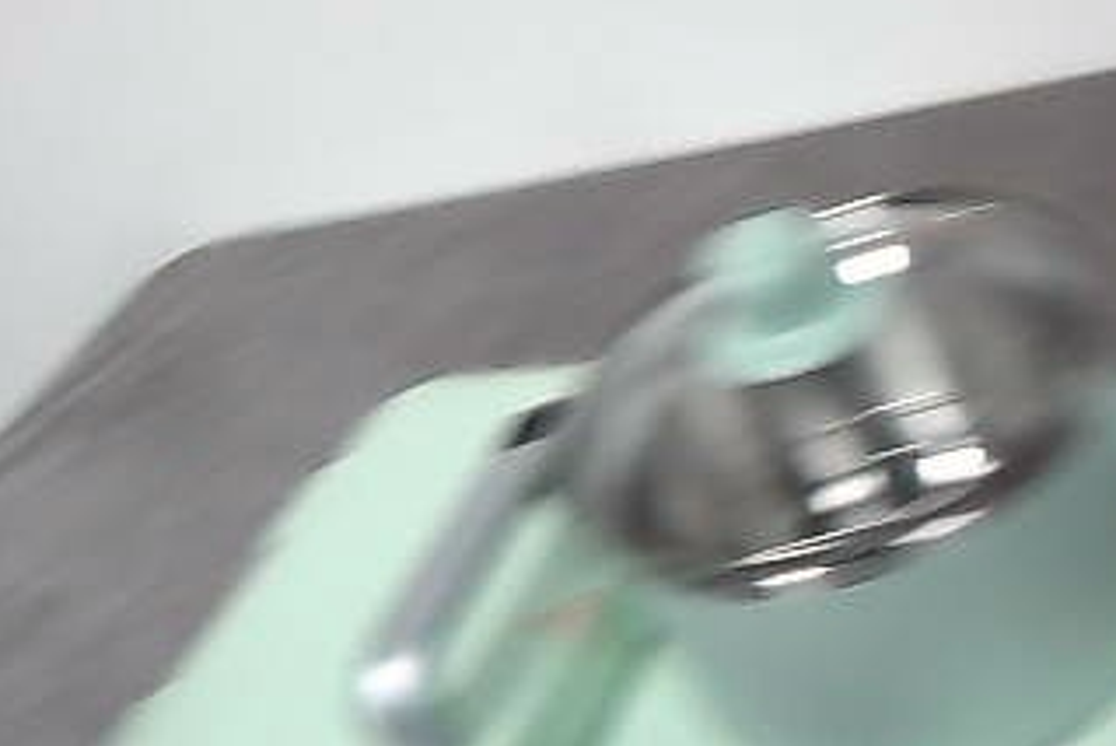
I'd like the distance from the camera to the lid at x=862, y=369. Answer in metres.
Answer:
about 0.417 metres
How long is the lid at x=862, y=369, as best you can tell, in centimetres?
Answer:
about 15.4 centimetres
